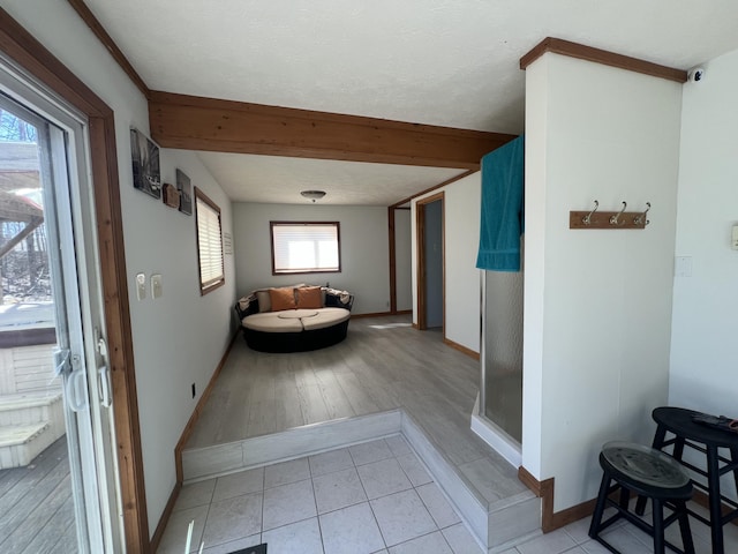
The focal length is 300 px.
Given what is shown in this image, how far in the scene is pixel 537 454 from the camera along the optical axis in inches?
61.0

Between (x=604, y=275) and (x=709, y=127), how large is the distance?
3.16ft

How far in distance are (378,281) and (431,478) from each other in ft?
14.6

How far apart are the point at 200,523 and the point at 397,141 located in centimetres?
274

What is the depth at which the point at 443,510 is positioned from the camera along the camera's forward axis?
1712 millimetres

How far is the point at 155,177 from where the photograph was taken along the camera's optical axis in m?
1.78

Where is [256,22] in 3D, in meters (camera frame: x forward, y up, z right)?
(1.27, 1.08, -0.48)

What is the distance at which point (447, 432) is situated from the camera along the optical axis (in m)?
2.12

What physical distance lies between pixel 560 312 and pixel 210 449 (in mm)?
2322

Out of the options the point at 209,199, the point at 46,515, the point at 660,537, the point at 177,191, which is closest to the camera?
the point at 46,515

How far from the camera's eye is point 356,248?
6.04 metres

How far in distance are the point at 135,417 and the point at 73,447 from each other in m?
0.23

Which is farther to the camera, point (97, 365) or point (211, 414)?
point (211, 414)

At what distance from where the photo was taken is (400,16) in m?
1.25

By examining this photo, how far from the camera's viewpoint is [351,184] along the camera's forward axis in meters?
4.15

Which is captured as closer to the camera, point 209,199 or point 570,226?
point 570,226

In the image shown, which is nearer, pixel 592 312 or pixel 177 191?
pixel 592 312

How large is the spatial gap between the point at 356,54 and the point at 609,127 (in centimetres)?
133

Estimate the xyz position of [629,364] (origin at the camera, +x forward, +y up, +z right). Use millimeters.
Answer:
(1682, -490, 1463)

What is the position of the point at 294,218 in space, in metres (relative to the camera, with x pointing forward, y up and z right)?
(5.66, 1.10, -1.41)

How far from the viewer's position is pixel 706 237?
64.0 inches

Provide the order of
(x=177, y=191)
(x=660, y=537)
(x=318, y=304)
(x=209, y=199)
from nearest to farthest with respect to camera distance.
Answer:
(x=660, y=537) → (x=177, y=191) → (x=209, y=199) → (x=318, y=304)

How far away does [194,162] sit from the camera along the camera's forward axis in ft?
8.99
